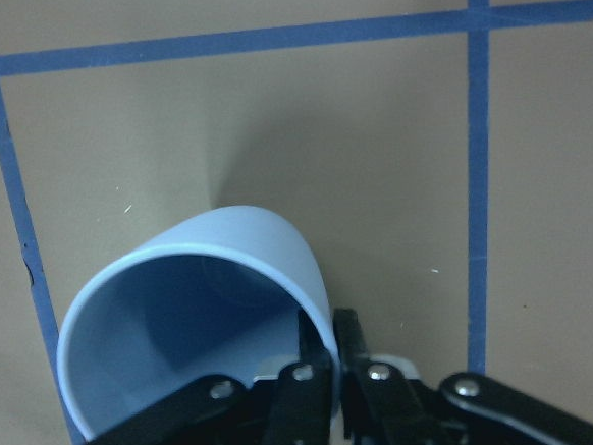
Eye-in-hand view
<question>Work out how far pixel (89, 68) is from the camera's viewpoint.
(1) 73.0 centimeters
(2) 23.4 centimeters
(3) 41.4 centimeters
(4) 13.3 centimeters</question>
<answer>(2) 23.4 centimeters</answer>
<question>Work out how far pixel (62, 3) is from the camera's viewpoint.
(1) 39.5 centimeters
(2) 22.7 centimeters
(3) 119.9 centimeters
(4) 68.9 centimeters</question>
<answer>(2) 22.7 centimeters</answer>
<question>Work out how far pixel (511, 396) is from the camera's viewpoint.
(1) 1.9 centimeters
(2) 5.9 centimeters
(3) 10.3 centimeters
(4) 3.3 centimeters</question>
<answer>(3) 10.3 centimeters</answer>
<question>Work out how far pixel (378, 135) is from the camera's viewpoint.
(1) 6.1 centimeters
(2) 12.0 centimeters
(3) 3.1 centimeters
(4) 23.6 centimeters</question>
<answer>(4) 23.6 centimeters</answer>
<question>Work out how far pixel (479, 82) is from the camera's viewpoint.
(1) 13.7 centimeters
(2) 8.2 centimeters
(3) 22.8 centimeters</question>
<answer>(3) 22.8 centimeters</answer>
<question>Work out how far pixel (508, 50) is from the camera's viewpoint.
(1) 13.3 centimeters
(2) 22.4 centimeters
(3) 7.9 centimeters</question>
<answer>(2) 22.4 centimeters</answer>
<question>How far is pixel (62, 3) away from pixel (378, 135)?
(1) 7.9 centimeters
(2) 34.6 centimeters
(3) 72.4 centimeters
(4) 16.5 centimeters</question>
<answer>(4) 16.5 centimeters</answer>
